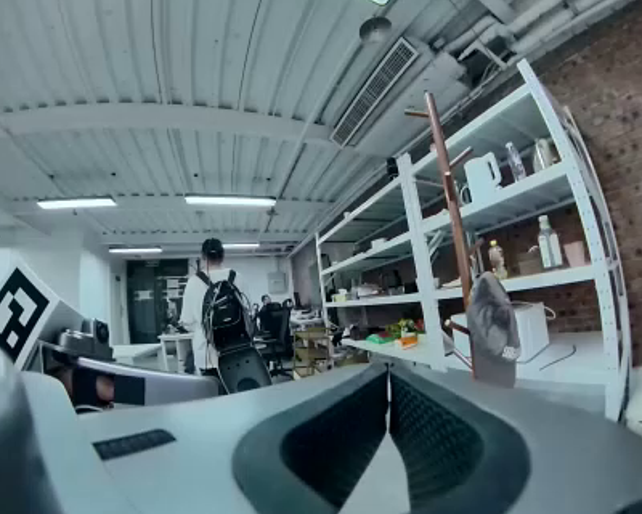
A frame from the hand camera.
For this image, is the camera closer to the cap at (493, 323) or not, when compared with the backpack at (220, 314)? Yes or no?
Yes

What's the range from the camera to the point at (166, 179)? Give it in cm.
332

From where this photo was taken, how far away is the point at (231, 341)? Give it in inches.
65

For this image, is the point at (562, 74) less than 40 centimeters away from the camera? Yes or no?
No

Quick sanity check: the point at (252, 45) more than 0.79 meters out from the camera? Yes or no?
Yes

